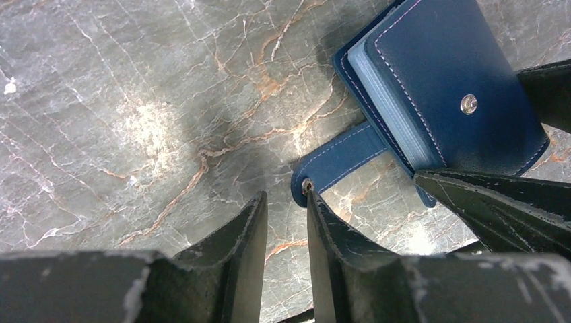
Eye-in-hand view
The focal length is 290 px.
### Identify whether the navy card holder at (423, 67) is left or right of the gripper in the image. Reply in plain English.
Pretty sure it's right.

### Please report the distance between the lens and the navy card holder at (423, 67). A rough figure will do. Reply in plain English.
Roughly 12 cm.

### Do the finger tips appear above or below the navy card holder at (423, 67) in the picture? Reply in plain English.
In the picture, the finger tips are below the navy card holder at (423, 67).

